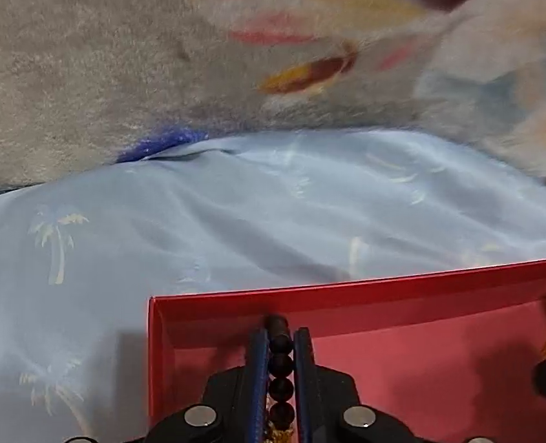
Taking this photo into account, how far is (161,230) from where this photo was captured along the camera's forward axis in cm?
22.6

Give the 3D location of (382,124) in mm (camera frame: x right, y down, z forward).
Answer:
(70, -62, 242)

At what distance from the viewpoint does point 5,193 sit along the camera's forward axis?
245 millimetres

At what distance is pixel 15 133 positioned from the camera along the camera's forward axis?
0.220 meters

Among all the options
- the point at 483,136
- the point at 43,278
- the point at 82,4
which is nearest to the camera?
the point at 82,4

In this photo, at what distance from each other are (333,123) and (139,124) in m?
0.122

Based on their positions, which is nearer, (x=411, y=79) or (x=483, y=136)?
(x=411, y=79)

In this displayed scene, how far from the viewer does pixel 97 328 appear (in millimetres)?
193

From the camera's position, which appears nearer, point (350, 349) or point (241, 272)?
point (350, 349)

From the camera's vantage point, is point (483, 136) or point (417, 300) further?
point (483, 136)

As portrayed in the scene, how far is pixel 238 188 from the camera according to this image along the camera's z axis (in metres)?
0.228

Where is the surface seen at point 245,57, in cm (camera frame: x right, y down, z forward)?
(-1.5, -8.9, 20.2)

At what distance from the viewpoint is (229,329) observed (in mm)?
170

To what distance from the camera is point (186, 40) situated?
19.1cm

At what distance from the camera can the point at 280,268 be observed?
212mm

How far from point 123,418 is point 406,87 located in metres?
0.238

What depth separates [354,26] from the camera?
186mm

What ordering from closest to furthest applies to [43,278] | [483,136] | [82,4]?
1. [82,4]
2. [43,278]
3. [483,136]

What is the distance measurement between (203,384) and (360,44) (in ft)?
0.621

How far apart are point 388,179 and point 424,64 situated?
0.073m

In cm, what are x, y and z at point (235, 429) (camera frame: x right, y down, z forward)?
(-0.8, 4.2, 7.2)

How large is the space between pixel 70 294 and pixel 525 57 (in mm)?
301

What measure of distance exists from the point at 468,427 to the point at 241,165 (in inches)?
7.50
